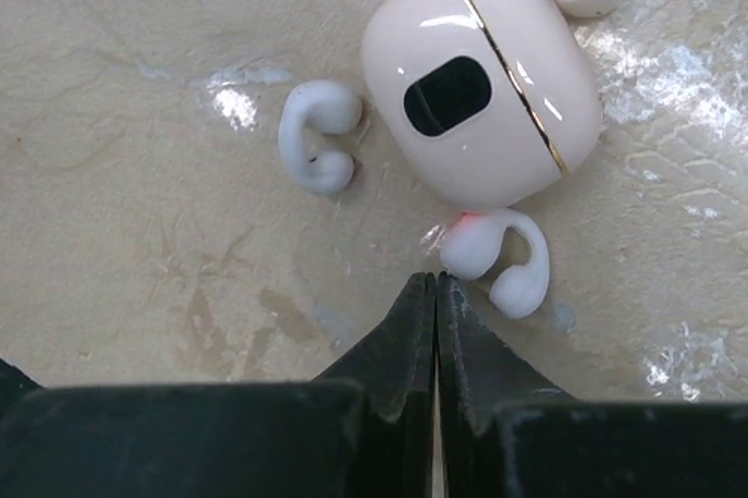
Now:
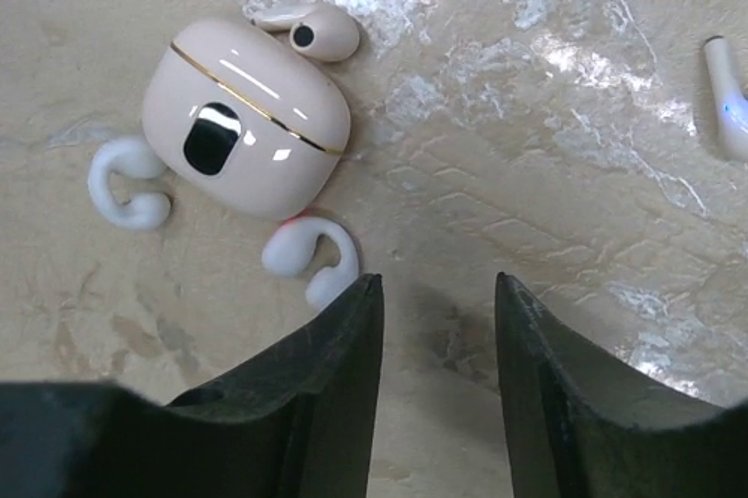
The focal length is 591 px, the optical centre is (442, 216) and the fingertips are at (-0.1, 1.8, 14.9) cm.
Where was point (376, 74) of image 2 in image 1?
[631, 37]
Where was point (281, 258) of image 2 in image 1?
[473, 252]
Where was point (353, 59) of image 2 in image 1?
[607, 17]
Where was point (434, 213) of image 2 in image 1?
[677, 210]
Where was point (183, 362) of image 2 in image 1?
[338, 349]
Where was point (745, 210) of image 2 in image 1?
out of view
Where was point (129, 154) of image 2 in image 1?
[327, 102]
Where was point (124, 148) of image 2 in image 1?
[322, 94]
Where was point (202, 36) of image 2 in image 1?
out of view
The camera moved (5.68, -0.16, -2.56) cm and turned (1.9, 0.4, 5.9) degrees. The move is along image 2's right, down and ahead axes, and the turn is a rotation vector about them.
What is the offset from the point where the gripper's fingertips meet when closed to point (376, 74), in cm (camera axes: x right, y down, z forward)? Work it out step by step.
In image 1: (631, 37)
Lens distortion: small
Corrected for the turn = (631, 37) rotated by (-1.9, -0.4, -5.9) degrees = (606, 41)
Disparity in x = 606 - 376 = 230 px
Pixels from centre = 606 - 442 = 164 px
Depth = (focal length * move right - pixels from centre * move ahead) / disparity = (591 * 5.68 - 164 * (-2.56)) / 230 = (3356.88 - (-419.84)) / 230 = 3776.72 / 230 = 16.4 cm
Right of the camera = (x - centre x) * depth / focal length = (376 - 442) * 16.4 / 591 = -1.8 cm
Down from the camera = (y - centre y) * depth / focal length = (74 - 216) * 16.4 / 591 = -3.9 cm
From the fingertips = (right, down, depth) - fingertips = (-1.8, -3.9, 16.4) - (-0.1, 1.8, 14.9) = (-1.7, -5.7, 1.5) cm
Would the fingertips close on that exact spot? no
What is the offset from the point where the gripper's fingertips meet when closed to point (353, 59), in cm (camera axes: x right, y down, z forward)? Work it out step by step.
In image 1: (607, 17)
Lens distortion: small
Corrected for the turn = (607, 17) rotated by (-1.9, -0.4, -5.9) degrees = (581, 23)
Disparity in x = 581 - 353 = 228 px
Pixels from centre = 581 - 442 = 139 px
Depth = (focal length * move right - pixels from centre * move ahead) / disparity = (591 * 5.68 - 139 * (-2.56)) / 228 = (3356.88 - (-355.84)) / 228 = 3712.72 / 228 = 16.3 cm
Right of the camera = (x - centre x) * depth / focal length = (353 - 442) * 16.3 / 591 = -2.5 cm
Down from the camera = (y - centre y) * depth / focal length = (59 - 216) * 16.3 / 591 = -4.3 cm
From the fingertips = (right, down, depth) - fingertips = (-2.5, -4.3, 16.3) - (-0.1, 1.8, 14.9) = (-2.4, -6.1, 1.4) cm
Would the fingertips close on that exact spot? no
